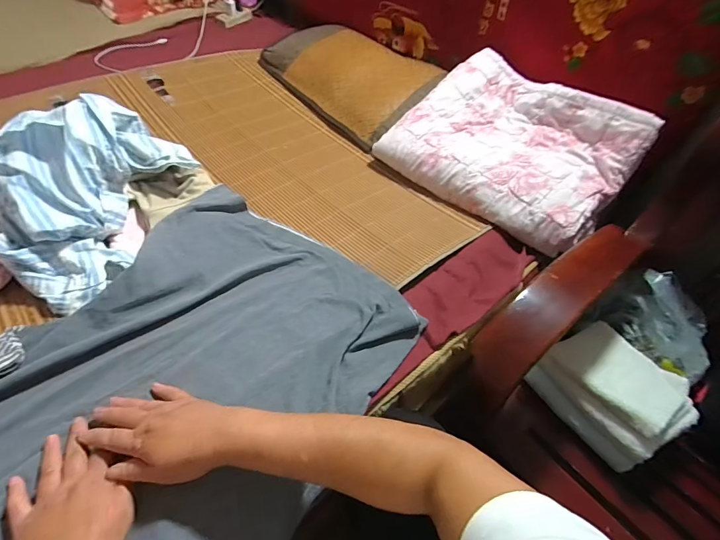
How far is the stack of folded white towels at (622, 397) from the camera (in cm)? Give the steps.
Opposite edges: (561, 341), (668, 443)
Physical size ≈ 23.1 cm
Size in the image = sqrt((668 - 561)^2 + (443 - 341)^2) = 148 px
Focal length ≈ 380 px
Depth = focal length * physical size / size in the image = 380 * 23.1 / 148 = 59.3 cm
